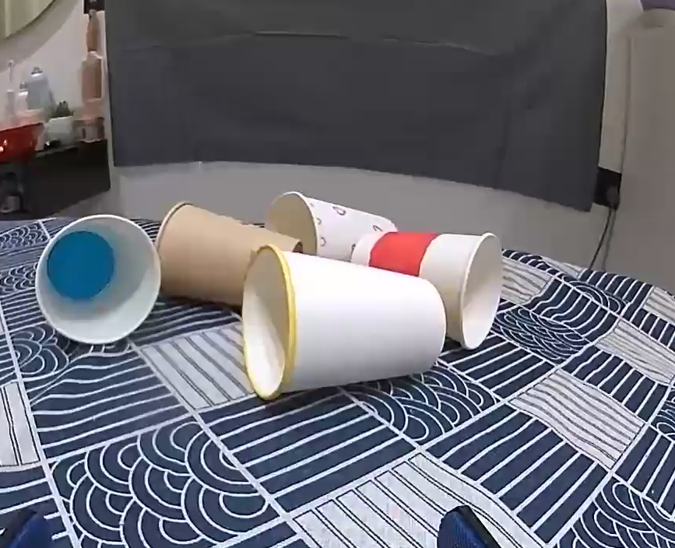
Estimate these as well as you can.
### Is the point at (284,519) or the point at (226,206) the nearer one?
The point at (284,519).

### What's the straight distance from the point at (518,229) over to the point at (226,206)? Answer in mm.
681 mm.

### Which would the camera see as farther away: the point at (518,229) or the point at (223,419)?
The point at (518,229).

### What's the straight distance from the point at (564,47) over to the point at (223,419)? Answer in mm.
1111 mm.

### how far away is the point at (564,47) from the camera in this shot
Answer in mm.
929 mm.

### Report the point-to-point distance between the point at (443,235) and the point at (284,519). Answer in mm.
208 mm.

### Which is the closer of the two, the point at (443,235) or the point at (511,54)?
The point at (443,235).

